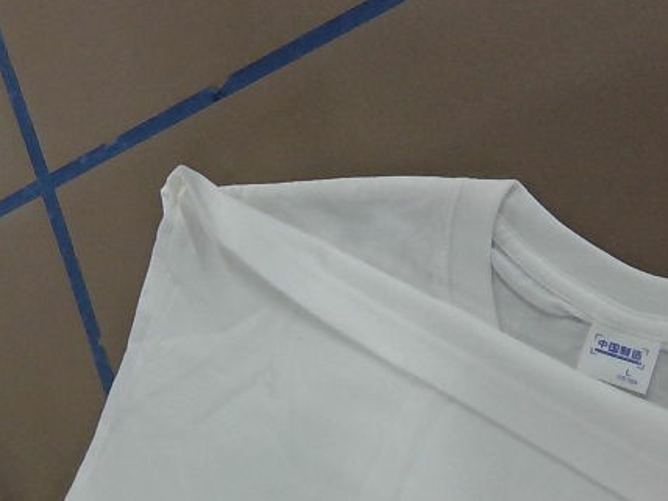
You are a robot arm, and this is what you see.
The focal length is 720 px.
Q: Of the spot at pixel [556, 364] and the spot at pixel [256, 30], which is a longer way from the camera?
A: spot at pixel [256, 30]
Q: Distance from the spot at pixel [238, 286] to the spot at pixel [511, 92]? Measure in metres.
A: 0.170
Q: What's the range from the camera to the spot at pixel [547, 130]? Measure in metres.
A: 0.338
